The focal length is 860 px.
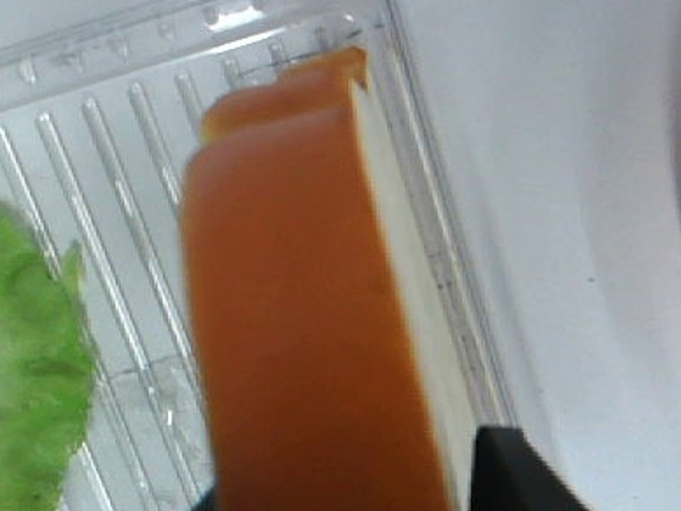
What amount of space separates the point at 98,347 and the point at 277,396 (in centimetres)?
15.0

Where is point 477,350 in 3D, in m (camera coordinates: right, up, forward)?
(0.033, -0.023, 0.208)

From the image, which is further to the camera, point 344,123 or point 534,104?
point 534,104

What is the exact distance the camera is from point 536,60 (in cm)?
19.2

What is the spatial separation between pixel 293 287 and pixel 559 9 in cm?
13.8

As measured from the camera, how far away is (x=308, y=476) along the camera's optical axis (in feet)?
0.235

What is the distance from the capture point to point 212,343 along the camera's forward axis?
0.246 feet

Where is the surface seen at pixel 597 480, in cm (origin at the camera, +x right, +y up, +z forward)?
(6.5, -5.7, 21.5)

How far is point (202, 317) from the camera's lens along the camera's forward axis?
7.6cm

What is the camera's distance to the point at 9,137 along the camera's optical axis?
202 mm

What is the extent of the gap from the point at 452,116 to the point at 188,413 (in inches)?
3.82

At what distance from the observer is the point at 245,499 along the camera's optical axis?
0.239ft

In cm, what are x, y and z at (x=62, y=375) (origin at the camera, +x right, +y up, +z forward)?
(-6.5, -2.8, 20.8)

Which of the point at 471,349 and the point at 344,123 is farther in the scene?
the point at 471,349

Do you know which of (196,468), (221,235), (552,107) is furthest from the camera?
(196,468)

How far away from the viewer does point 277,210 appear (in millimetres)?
77

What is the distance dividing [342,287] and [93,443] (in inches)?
6.44

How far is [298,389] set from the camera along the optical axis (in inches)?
2.85

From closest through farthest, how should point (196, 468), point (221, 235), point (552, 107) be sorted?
point (221, 235) < point (552, 107) < point (196, 468)

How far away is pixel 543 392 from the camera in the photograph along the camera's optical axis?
21.0 cm

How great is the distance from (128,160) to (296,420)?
0.142 metres
